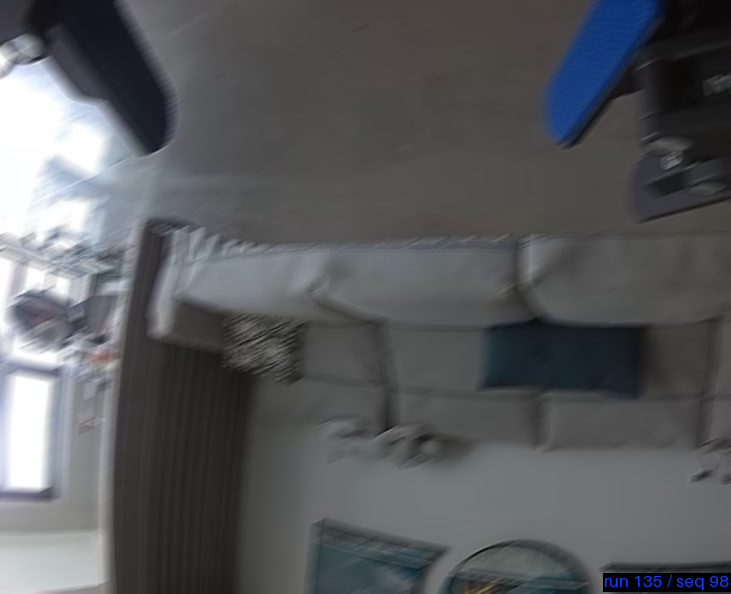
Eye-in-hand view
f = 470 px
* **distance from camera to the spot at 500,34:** 1.1 feet.
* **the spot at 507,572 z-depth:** 6.3 feet.
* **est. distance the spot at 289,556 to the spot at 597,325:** 7.2 feet.
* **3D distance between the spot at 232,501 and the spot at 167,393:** 2.9 feet.
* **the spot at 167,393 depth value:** 7.6 feet.
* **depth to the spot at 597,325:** 5.1 feet.
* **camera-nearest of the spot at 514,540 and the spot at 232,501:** The spot at 514,540.
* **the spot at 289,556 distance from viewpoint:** 8.2 feet.
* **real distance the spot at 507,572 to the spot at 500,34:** 7.6 feet.
